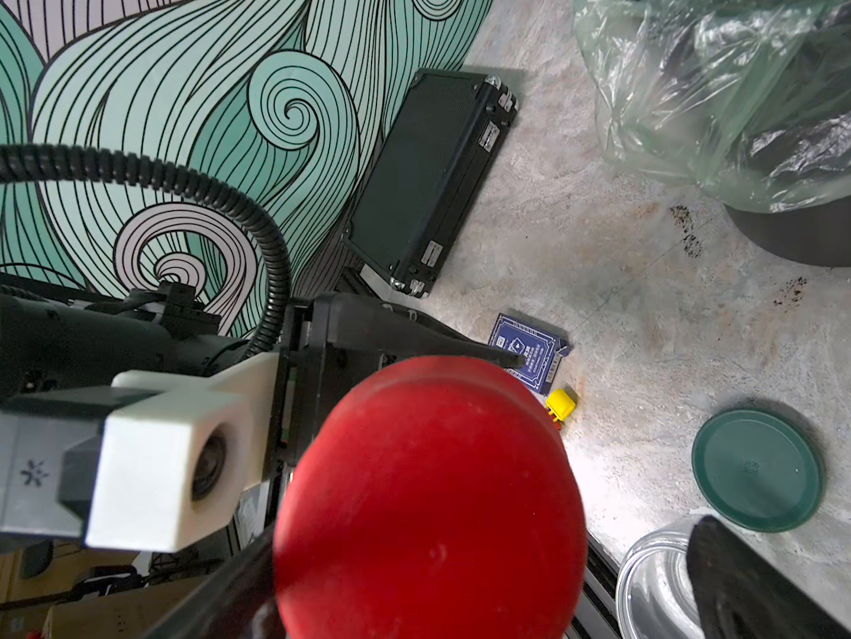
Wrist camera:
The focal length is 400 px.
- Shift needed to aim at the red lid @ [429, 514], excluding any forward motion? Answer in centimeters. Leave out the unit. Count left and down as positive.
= [+1.1, -2.2]
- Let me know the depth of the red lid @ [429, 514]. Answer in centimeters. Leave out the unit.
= 7.6
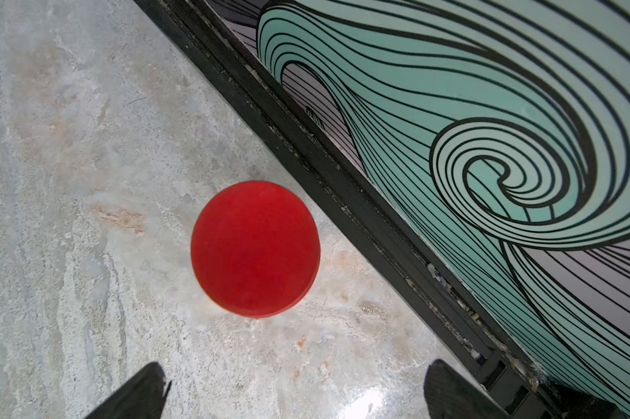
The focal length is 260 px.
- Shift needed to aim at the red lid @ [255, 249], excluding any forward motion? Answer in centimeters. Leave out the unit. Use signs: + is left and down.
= [+1.9, -1.5]
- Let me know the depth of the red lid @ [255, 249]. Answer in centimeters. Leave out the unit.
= 13.9
